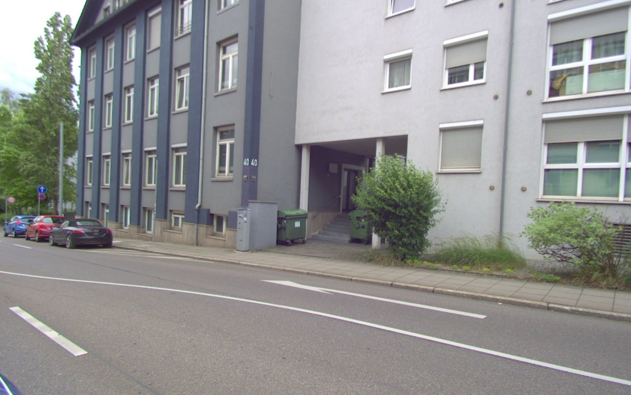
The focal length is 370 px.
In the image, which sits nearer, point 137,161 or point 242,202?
point 242,202

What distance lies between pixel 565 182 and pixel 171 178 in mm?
16780

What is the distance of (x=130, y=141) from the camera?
72.9ft

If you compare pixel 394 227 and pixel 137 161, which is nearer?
pixel 394 227

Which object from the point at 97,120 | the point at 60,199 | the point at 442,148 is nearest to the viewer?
the point at 442,148

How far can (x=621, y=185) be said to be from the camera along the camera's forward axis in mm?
9893

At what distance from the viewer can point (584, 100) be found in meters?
10.3

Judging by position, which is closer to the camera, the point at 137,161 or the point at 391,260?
the point at 391,260

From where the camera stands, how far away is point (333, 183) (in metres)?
19.4

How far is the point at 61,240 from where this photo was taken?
55.9 feet

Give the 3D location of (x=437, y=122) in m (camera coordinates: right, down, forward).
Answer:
(4.09, -2.47, 12.82)

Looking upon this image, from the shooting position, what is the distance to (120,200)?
22.8m

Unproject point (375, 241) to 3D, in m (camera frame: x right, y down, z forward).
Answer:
(2.29, 1.63, 14.42)

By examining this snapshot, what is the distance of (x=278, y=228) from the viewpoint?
15.4 meters

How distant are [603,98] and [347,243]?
9947 millimetres

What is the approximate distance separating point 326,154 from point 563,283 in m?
12.5

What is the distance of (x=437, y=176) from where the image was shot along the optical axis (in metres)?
12.7

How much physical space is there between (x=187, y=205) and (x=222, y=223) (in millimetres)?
2109

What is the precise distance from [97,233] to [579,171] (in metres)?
18.6

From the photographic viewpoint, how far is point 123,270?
10.1 metres

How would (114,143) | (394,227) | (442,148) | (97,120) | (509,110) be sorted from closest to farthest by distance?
1. (394,227)
2. (509,110)
3. (442,148)
4. (114,143)
5. (97,120)

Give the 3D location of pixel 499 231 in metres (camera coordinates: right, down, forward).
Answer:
(5.57, 0.99, 11.50)

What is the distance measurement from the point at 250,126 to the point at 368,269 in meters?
7.76
